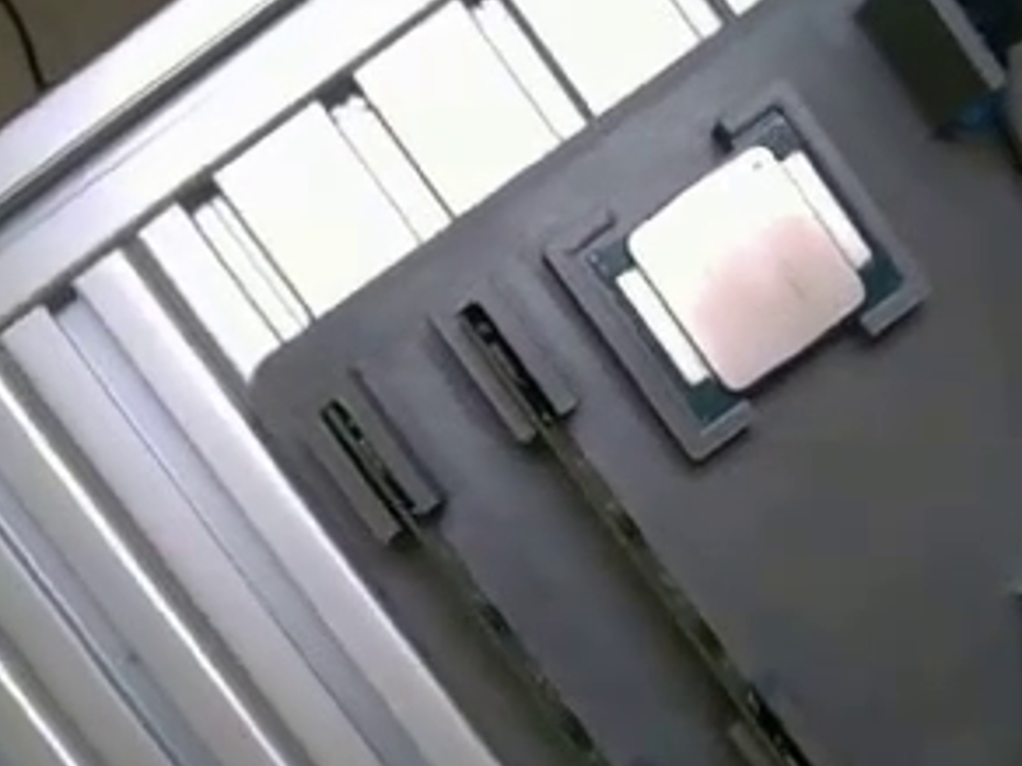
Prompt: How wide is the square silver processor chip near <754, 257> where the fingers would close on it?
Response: 44 millimetres

